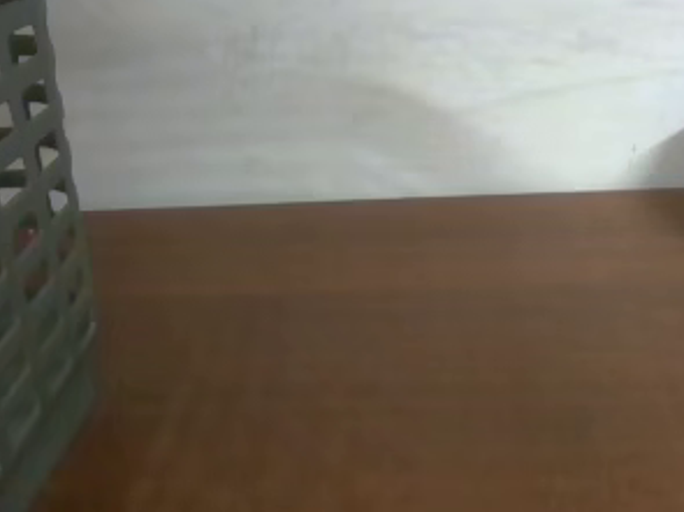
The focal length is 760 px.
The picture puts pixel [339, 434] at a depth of 37.7 cm.
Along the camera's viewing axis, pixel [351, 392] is 40.8 cm out.
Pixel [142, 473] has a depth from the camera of 37.0 cm.
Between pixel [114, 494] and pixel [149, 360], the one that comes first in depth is pixel [114, 494].
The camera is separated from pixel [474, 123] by 60.4 cm.
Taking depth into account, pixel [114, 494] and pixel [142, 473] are 1.6 cm apart.
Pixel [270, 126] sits 63.2 cm from the camera.
